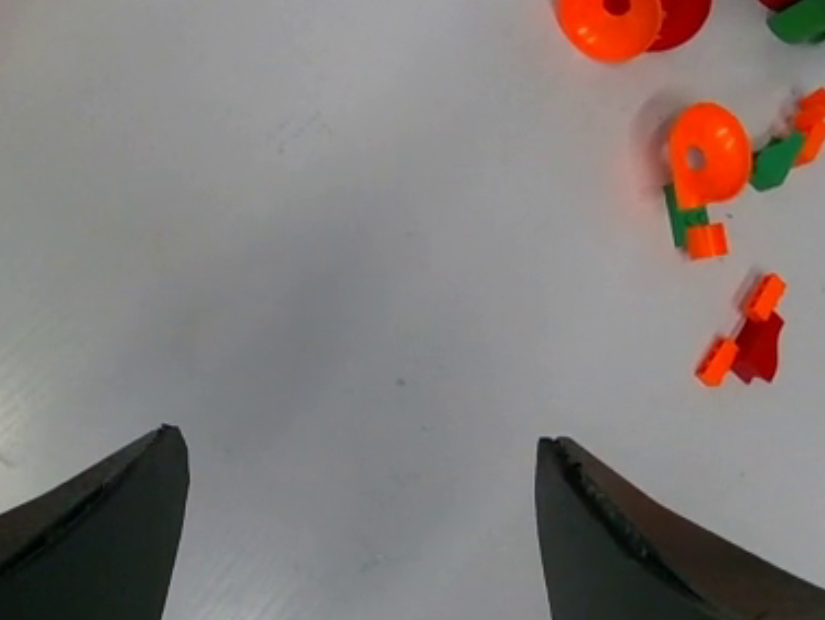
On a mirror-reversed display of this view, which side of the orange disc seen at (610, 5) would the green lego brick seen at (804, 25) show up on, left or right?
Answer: Left
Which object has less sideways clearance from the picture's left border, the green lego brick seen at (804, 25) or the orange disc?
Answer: The orange disc
